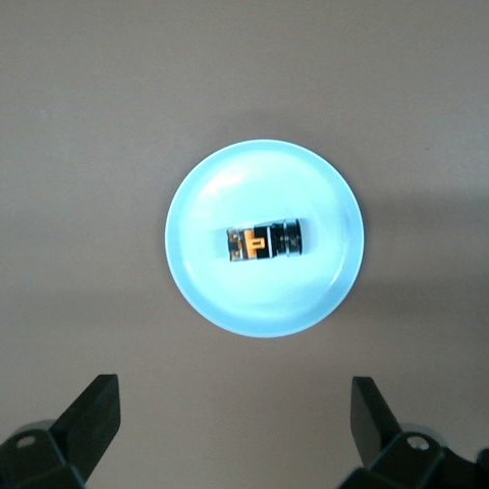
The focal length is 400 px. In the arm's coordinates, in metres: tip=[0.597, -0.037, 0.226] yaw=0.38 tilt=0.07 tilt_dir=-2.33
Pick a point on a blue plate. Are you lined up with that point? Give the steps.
Blue plate: at (262, 180)
Spot straight below the gripper: (264, 284)
Error right in the picture ~ -0.001 m
Error up in the picture ~ 0.100 m
Picture right, in the arm's axes = (cos(yaw), sin(yaw)) = (cos(0.38), sin(0.38)) = (0.929, 0.371)
Picture up, in the arm's axes = (-sin(yaw), cos(yaw)) = (-0.371, 0.929)
Move = error right * picture right + error up * picture up = -0.001 * (0.929, 0.371) + 0.100 * (-0.371, 0.929) = (-0.038, 0.093) m
Target = tip + move = (0.597, -0.037) + (-0.038, 0.093) = (0.559, 0.056) m
Length of the move = sqrt((-0.038)**2 + 0.093**2) = 0.100 m
Lined up (within 0.02 m)? 0.100 >= 0.02, so no
